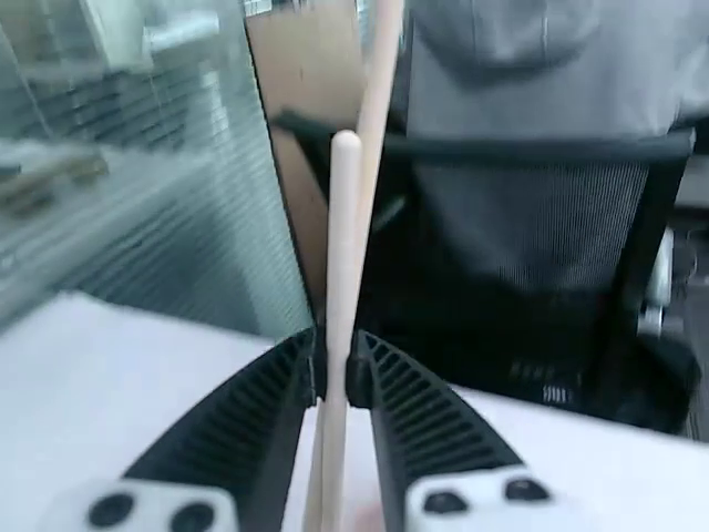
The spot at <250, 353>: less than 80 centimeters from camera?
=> Yep
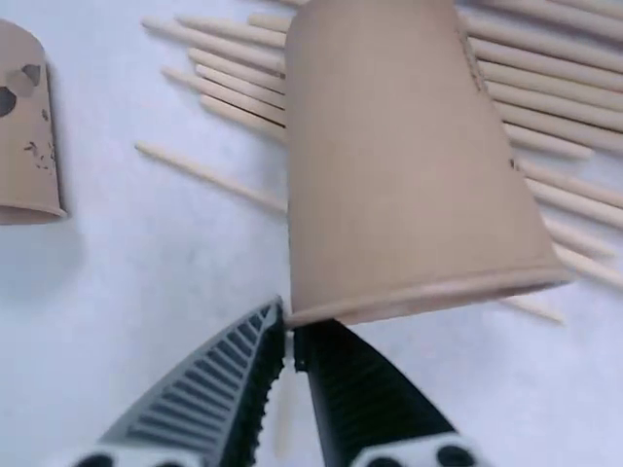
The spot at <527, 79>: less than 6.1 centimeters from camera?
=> Nope
